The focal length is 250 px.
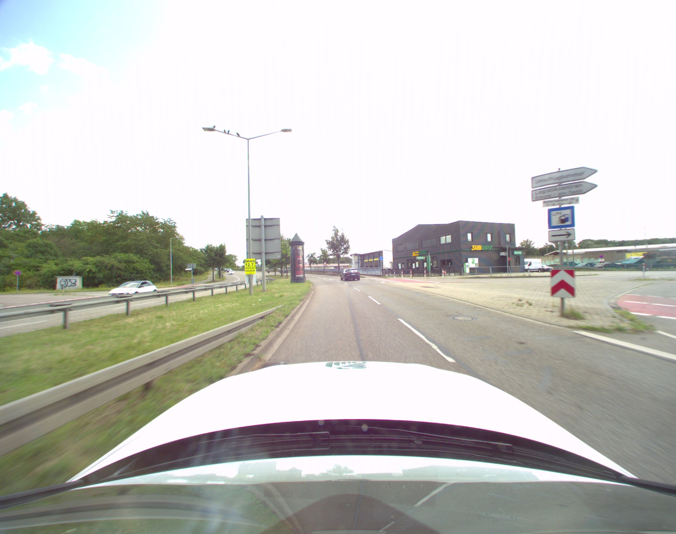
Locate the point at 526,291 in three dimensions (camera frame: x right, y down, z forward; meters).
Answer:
(9.97, 1.38, 13.75)

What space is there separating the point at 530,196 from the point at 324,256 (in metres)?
53.8

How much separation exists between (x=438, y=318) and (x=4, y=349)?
10.0 meters

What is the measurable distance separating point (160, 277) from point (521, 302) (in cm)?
6315

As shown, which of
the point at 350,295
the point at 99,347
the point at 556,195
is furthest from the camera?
the point at 350,295

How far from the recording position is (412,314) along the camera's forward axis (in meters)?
7.88

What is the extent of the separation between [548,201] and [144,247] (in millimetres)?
60283

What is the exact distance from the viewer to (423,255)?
136 feet

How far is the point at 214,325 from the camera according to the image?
6880mm

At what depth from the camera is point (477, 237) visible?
114 feet

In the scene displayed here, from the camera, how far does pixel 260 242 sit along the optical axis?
1860cm

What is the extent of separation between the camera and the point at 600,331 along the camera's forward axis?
5.29 metres

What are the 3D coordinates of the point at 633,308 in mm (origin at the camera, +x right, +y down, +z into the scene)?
(9093, 1327, 7915)

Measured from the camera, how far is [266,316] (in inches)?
282

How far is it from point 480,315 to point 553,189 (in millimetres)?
3993

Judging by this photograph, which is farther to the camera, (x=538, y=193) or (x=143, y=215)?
(x=143, y=215)

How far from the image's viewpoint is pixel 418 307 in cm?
924

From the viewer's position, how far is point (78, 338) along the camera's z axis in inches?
243

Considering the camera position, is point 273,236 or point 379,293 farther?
point 273,236

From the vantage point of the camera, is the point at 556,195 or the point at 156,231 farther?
the point at 156,231

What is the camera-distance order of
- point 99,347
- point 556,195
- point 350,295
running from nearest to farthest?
point 99,347
point 556,195
point 350,295

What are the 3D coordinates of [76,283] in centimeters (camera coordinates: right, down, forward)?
(-3945, 262, 3741)

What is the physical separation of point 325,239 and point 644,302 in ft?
145
